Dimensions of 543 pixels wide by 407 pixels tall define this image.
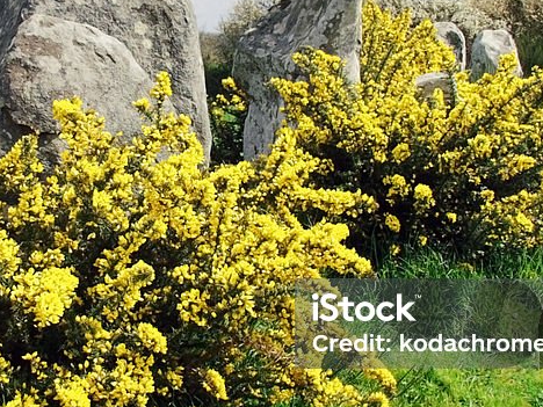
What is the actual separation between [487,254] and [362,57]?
6.70 ft

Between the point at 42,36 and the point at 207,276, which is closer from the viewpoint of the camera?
the point at 207,276

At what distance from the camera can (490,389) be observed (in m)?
3.96

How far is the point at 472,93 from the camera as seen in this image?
5326 mm

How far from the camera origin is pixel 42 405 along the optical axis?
8.31ft

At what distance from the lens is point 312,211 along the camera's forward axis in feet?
14.7

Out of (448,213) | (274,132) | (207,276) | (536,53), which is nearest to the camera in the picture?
(207,276)

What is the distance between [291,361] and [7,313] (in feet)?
3.14

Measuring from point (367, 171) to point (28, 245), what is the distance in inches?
95.1

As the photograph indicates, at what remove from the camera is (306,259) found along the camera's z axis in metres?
3.01

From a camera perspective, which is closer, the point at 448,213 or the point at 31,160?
the point at 31,160

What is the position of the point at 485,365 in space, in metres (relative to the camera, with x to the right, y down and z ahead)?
(0.95, 0.73, 4.18)

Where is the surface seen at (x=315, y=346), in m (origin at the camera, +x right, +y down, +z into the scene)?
(0.15, 0.51, 3.29)

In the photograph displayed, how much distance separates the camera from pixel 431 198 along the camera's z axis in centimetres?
470

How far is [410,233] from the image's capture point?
483cm

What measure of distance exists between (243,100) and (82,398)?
4.09 m

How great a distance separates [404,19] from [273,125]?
1.16 meters

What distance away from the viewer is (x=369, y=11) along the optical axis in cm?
654

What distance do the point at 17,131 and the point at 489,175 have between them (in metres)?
2.59

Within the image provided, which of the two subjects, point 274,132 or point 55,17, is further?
point 274,132

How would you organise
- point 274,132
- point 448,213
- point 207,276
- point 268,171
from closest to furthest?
point 207,276
point 268,171
point 448,213
point 274,132

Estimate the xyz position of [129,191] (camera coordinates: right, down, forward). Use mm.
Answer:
(-483, -40, 3025)

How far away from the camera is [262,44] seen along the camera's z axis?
6.95m
